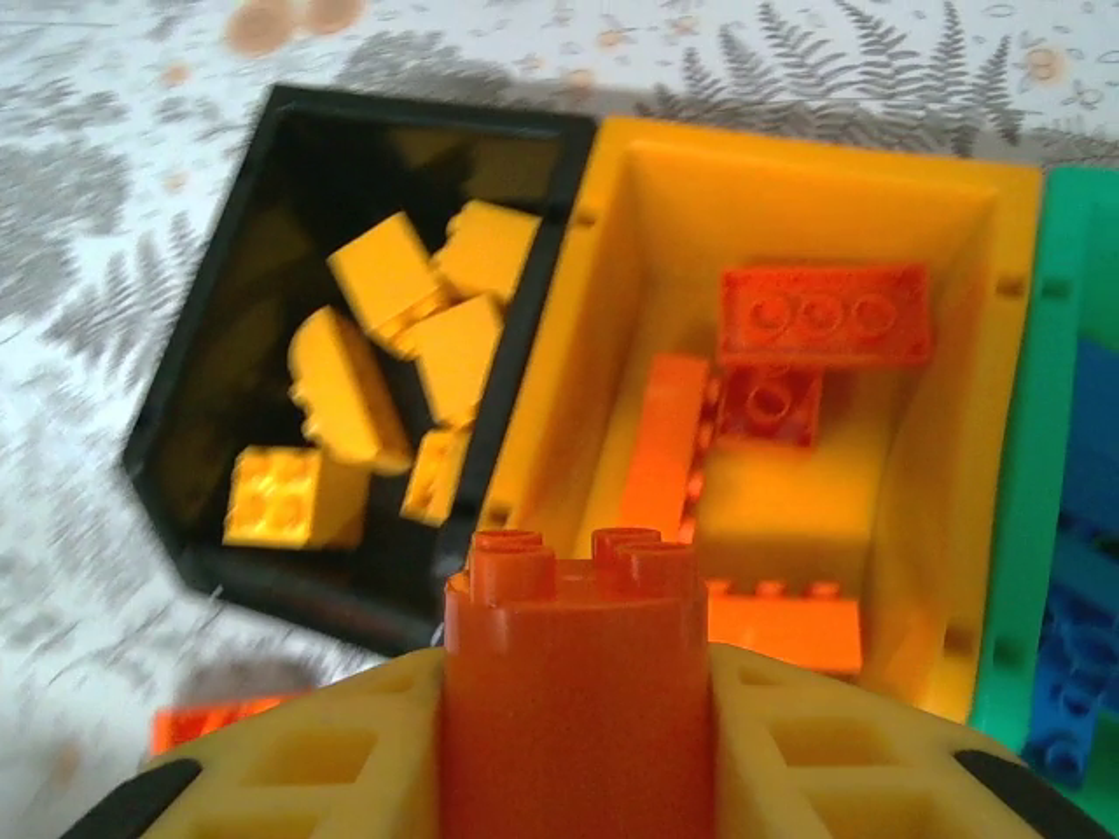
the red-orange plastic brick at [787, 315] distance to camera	21.8 cm.
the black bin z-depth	25.6 cm.
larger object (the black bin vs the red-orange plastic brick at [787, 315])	The black bin.
